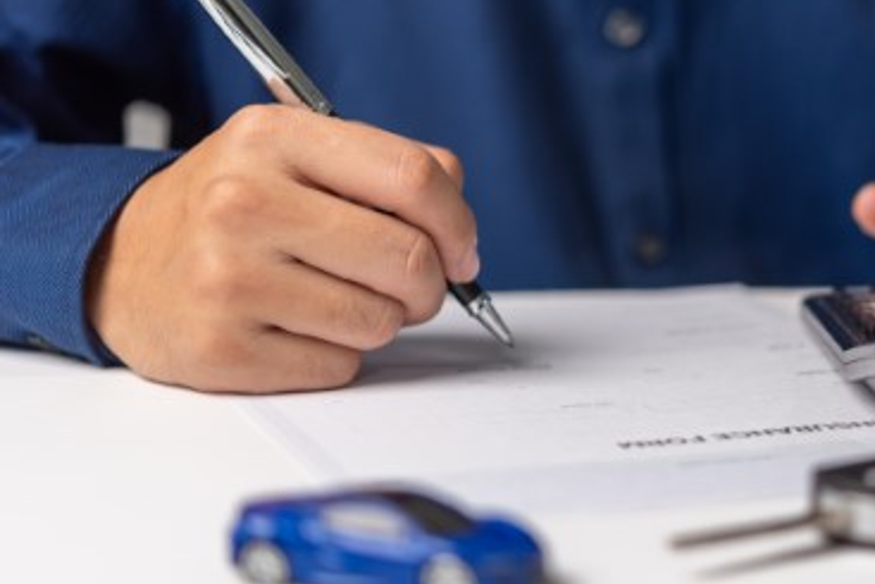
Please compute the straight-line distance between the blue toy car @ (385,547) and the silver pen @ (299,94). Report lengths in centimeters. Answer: Somewhere around 25.7 centimeters.
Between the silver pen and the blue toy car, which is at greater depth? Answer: I think the silver pen.
